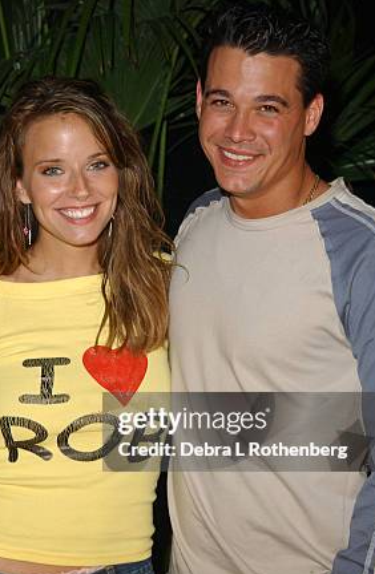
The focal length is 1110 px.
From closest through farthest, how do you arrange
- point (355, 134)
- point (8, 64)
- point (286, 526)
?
point (286, 526), point (8, 64), point (355, 134)

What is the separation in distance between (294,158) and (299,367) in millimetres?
343

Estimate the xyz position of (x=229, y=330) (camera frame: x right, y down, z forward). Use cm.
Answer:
(6, 7, 169)

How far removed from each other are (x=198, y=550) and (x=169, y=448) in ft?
0.65

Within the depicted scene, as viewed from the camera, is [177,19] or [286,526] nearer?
[286,526]

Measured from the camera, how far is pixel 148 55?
224 centimetres

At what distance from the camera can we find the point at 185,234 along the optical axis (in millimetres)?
1923

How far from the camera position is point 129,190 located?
1.92 metres

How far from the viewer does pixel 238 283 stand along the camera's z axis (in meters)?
1.70

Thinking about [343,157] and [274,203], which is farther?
[343,157]

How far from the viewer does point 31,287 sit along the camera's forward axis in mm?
1756

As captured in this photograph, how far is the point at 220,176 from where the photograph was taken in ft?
5.78

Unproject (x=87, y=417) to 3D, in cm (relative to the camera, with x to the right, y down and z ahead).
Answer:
(-15, 20, 170)

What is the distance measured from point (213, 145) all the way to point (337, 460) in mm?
535

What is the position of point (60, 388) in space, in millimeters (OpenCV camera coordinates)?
(-194, 156, 1695)

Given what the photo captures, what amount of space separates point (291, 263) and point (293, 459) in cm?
29

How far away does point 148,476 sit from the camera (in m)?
1.75

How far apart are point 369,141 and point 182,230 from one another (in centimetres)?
67

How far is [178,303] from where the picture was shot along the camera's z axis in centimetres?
180

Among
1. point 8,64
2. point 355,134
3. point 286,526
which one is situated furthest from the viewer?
point 355,134

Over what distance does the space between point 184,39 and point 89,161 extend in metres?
0.41

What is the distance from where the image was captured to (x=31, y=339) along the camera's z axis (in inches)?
67.2

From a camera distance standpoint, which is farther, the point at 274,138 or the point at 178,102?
the point at 178,102
